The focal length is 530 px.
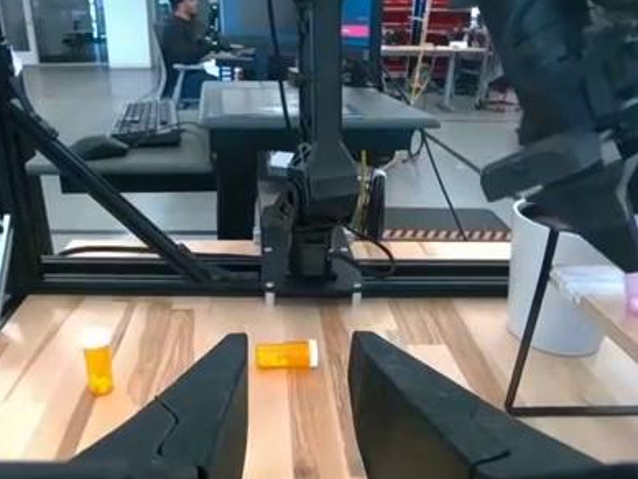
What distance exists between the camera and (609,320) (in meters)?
0.369

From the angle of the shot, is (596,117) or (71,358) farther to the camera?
(71,358)

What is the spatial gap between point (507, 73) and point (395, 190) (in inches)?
138.79

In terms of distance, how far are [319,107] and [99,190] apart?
10.57 inches

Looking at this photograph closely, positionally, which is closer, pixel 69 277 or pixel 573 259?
pixel 573 259

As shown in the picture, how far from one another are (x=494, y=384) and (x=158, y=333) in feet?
1.151

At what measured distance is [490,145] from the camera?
16.099 feet

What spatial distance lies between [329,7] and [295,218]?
22.8 centimetres

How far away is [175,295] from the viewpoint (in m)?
0.653

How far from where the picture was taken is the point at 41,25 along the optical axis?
435.6 cm

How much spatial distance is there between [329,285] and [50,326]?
0.333 m

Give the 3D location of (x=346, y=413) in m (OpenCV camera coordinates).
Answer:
(0.023, 0.157, 0.480)

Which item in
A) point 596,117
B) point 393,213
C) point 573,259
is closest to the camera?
point 596,117

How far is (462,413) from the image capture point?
0.072m

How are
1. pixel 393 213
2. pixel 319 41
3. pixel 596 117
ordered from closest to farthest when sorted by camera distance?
pixel 596 117 < pixel 319 41 < pixel 393 213

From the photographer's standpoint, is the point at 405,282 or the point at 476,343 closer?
the point at 476,343

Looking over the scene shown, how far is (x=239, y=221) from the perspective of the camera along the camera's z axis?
1.047 metres

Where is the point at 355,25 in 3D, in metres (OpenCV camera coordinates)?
(0.055, -0.339, 0.877)

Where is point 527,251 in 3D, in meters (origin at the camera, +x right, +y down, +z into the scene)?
(0.207, 0.012, 0.569)

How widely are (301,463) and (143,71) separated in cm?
483.5

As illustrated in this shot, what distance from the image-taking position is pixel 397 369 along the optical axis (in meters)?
0.088

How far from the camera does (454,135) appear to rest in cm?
518.1

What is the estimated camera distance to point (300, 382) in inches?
20.23
